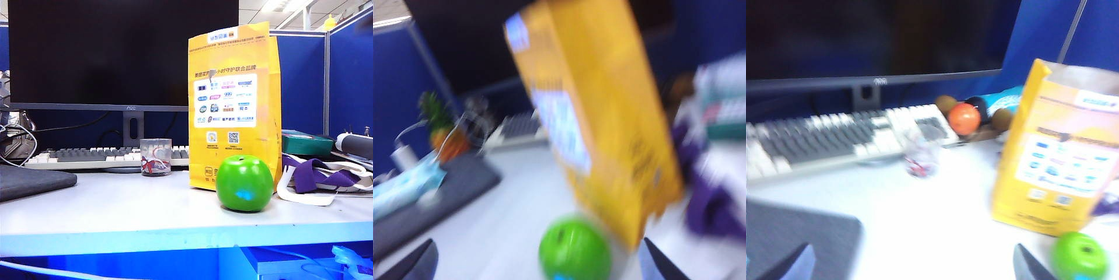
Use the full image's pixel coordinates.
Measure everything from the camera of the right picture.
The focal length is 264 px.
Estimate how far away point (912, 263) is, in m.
0.408
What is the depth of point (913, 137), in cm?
57.8
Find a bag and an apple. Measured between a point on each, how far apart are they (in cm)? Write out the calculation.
Bag: pixel (1055, 158), depth ≈ 38.2 cm
Apple: pixel (1078, 256), depth ≈ 37.7 cm
Difference in the image plane ≈ 14.2 cm
Depth difference = 38.2 − 37.7 = 0.5 cm
Straight-line distance = √(difference in the image plane² + depth difference²) = √(14.2² + 0.5²) = 14.2 cm
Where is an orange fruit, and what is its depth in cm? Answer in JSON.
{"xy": [964, 117], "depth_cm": 63.7}
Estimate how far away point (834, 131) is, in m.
0.575
